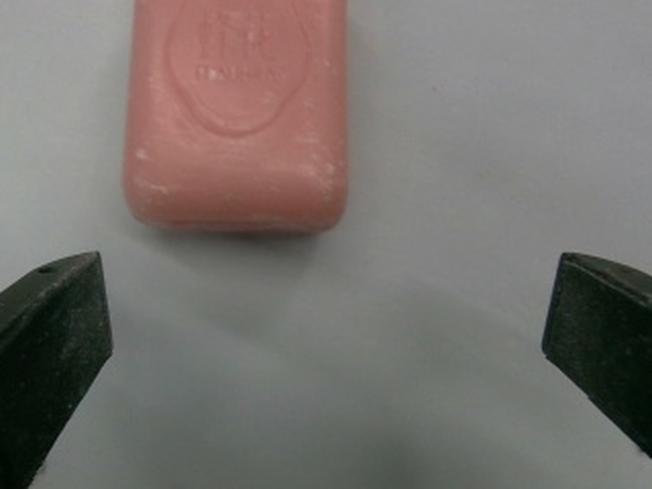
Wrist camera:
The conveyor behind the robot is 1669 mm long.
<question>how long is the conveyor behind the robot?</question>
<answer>1669 mm</answer>
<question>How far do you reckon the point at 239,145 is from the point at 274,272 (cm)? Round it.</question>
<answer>4 centimeters</answer>
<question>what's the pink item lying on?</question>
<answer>a plain pale grey surface</answer>
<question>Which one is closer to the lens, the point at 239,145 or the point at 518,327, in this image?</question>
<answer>the point at 239,145</answer>
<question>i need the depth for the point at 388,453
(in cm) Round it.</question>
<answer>11 centimeters</answer>
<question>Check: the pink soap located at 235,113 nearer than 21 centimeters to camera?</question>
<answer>yes</answer>
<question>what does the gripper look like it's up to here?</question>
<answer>It seems to be approaching a bar of soap with its jaws open, probably to pick it up.</answer>
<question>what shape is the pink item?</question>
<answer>It's a rectangular bar with rounded corners.</answer>
